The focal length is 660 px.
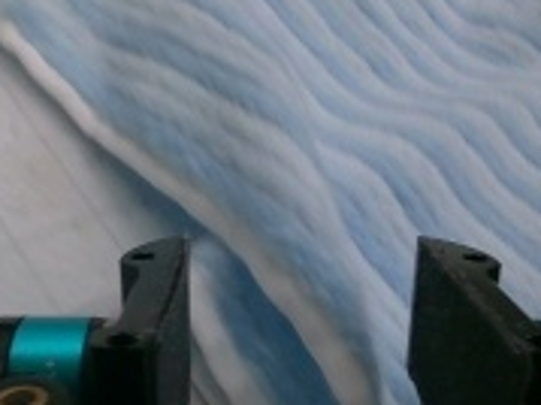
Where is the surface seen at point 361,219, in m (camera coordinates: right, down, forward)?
(0.023, 0.005, 0.169)

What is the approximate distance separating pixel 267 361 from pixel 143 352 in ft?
0.184

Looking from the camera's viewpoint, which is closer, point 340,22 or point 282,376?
point 282,376

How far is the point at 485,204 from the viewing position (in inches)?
7.60

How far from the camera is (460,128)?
8.31 inches

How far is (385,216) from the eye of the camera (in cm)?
17.4

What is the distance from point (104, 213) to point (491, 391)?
0.097 meters

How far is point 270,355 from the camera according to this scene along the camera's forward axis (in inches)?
4.80

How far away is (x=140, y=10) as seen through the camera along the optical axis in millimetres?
184

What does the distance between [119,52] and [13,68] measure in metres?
0.027

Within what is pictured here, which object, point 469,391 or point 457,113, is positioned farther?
point 457,113

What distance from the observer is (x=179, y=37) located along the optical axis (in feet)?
0.580

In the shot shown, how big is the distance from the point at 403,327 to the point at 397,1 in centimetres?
14.8

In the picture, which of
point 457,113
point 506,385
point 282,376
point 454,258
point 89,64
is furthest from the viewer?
point 457,113

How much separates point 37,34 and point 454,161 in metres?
0.122

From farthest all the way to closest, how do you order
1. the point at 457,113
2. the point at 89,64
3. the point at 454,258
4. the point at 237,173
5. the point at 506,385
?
the point at 457,113
the point at 89,64
the point at 237,173
the point at 454,258
the point at 506,385

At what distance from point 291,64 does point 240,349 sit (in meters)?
0.105

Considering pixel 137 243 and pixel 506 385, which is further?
pixel 137 243

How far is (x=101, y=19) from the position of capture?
18.0 centimetres

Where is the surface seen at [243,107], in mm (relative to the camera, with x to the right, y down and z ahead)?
(-7, -22, 160)

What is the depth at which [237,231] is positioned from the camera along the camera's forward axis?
13.2cm

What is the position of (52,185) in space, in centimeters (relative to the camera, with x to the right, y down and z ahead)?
(-4.9, -0.4, 14.7)

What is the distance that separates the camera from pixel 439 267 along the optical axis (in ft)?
0.311
